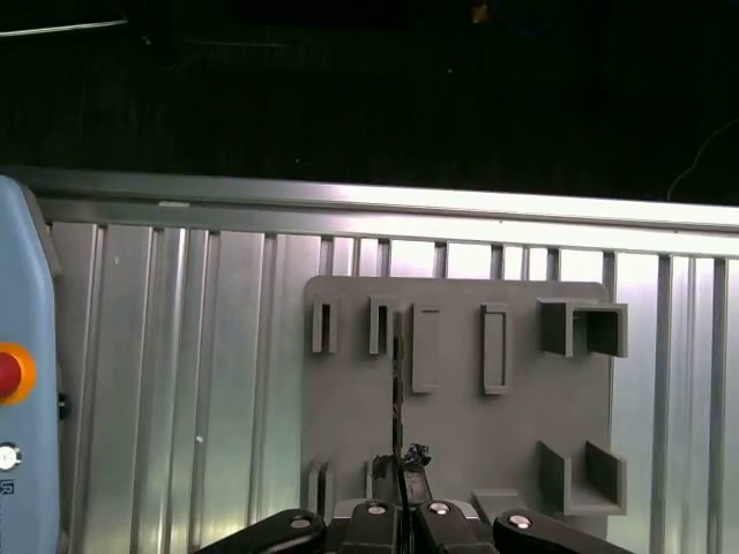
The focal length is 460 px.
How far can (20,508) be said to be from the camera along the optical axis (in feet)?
0.885

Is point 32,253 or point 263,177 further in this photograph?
point 263,177

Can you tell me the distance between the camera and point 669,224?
322 mm

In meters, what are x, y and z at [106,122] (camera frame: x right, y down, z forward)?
(-0.636, -0.391, 1.103)

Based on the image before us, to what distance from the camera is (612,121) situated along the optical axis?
44.47 inches

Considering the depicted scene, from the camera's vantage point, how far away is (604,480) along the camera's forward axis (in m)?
0.282

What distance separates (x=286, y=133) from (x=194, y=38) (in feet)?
1.086

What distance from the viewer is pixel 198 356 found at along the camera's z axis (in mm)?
315

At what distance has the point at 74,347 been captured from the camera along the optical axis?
31.4 centimetres

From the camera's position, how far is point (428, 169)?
3.641 ft

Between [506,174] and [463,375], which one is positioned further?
[506,174]

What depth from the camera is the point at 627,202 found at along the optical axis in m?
0.319

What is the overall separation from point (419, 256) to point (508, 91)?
38.60 inches

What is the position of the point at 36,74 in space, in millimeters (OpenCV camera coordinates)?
(-811, -511, 1106)

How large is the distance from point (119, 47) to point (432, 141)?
80.3 centimetres

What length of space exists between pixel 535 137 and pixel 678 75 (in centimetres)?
40.3

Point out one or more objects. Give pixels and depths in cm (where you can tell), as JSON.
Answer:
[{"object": "ram", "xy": [395, 382]}, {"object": "ribbed metal table", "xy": [209, 382], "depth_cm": 31.5}, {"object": "grey holder plate", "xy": [462, 428], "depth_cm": 30.8}]

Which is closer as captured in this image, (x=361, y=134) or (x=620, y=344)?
(x=620, y=344)
